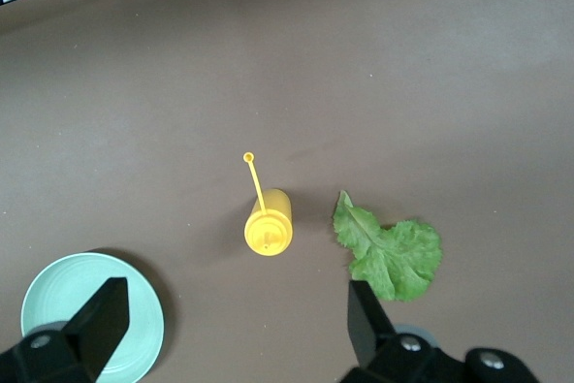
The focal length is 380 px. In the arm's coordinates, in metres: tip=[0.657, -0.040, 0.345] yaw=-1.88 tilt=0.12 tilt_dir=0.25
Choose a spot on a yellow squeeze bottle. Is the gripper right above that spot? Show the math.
Yellow squeeze bottle: pixel (269, 223)
Where the gripper would land: (267, 208)
Error right in the picture ~ 0.002 m
Error up in the picture ~ -0.011 m
Picture right, in the arm's axes = (cos(yaw), sin(yaw)) = (cos(-1.88), sin(-1.88)) = (-0.304, -0.953)
Picture up, in the arm's axes = (-sin(yaw), cos(yaw)) = (0.953, -0.304)
Move = error right * picture right + error up * picture up = 0.002 * (-0.304, -0.953) + (-0.011) * (0.953, -0.304) = (-0.011, 0.001) m
Goal = tip + move = (0.657, -0.040) + (-0.011, 0.001) = (0.646, -0.039) m
Distance to move = sqrt((-0.011)**2 + 0.001**2) = 0.011 m
Lined up (within 0.02 m)? 0.011 < 0.02, so yes
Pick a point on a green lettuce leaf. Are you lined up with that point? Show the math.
Green lettuce leaf: pixel (398, 259)
Where the gripper would land: (267, 208)
Error right in the picture ~ 0.164 m
Error up in the picture ~ -0.089 m
Picture right, in the arm's axes = (cos(yaw), sin(yaw)) = (cos(-1.88), sin(-1.88)) = (-0.304, -0.953)
Picture up, in the arm's axes = (-sin(yaw), cos(yaw)) = (0.953, -0.304)
Move = error right * picture right + error up * picture up = 0.164 * (-0.304, -0.953) + (-0.089) * (0.953, -0.304) = (-0.135, -0.129) m
Goal = tip + move = (0.657, -0.040) + (-0.135, -0.129) = (0.522, -0.169) m
Distance to move = sqrt((-0.135)**2 + (-0.129)**2) = 0.187 m
Lined up (within 0.02 m)? 0.187 >= 0.02, so no
